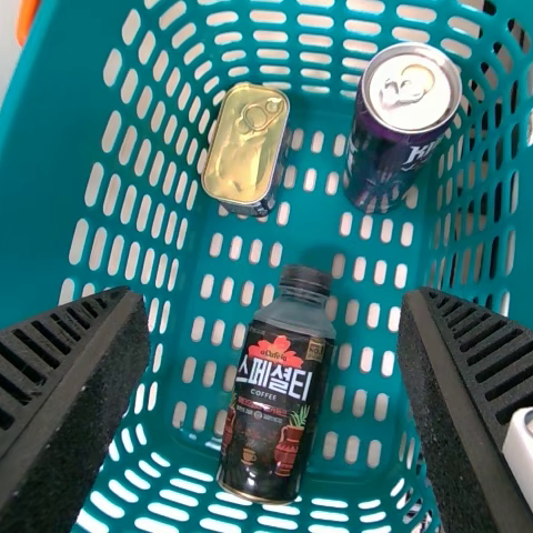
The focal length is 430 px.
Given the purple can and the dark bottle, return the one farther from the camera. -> dark bottle
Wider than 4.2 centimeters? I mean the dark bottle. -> yes
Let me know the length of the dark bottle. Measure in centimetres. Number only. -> 16.2
